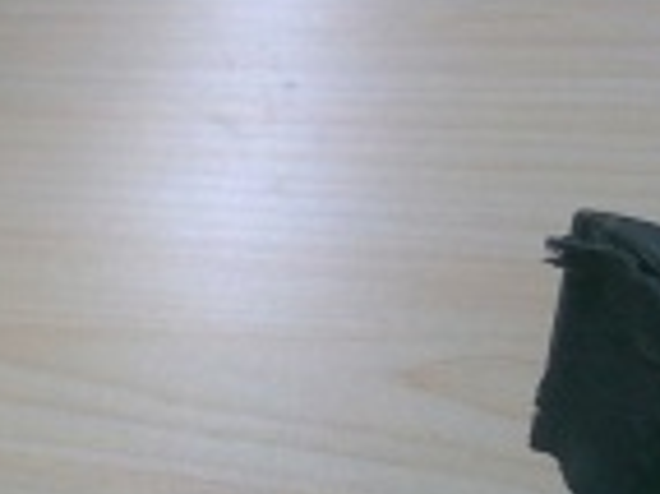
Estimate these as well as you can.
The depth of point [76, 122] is 27 centimeters.
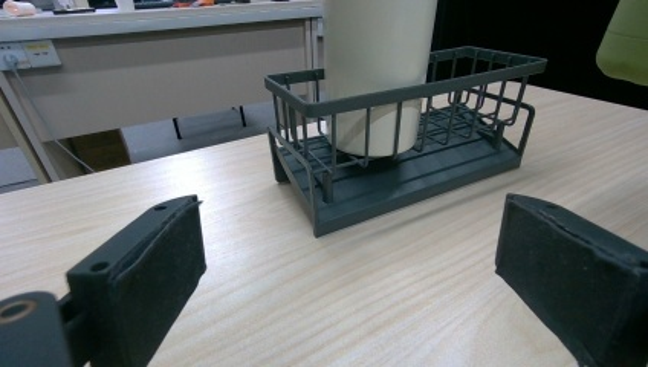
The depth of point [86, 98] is 127 centimeters.
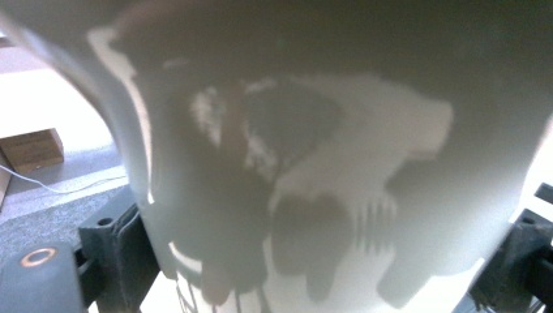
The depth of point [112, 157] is 159 centimeters.
